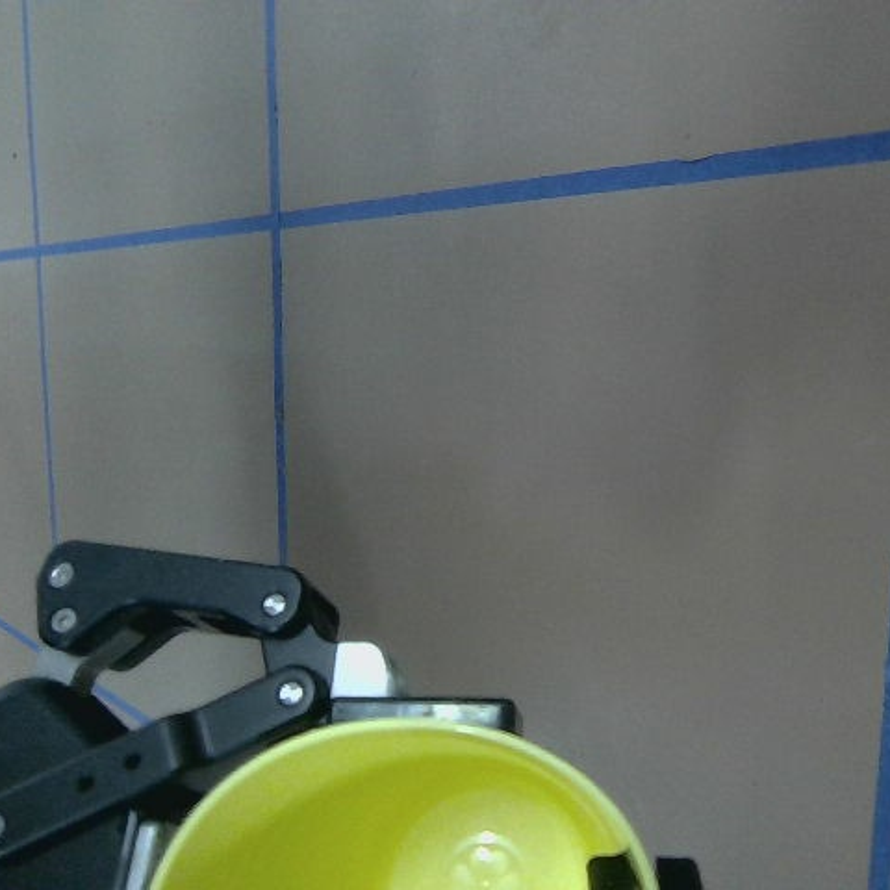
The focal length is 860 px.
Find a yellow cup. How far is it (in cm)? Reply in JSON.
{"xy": [375, 805], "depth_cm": 18.5}
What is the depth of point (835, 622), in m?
0.323
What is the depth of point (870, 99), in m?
0.297
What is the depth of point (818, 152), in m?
0.311
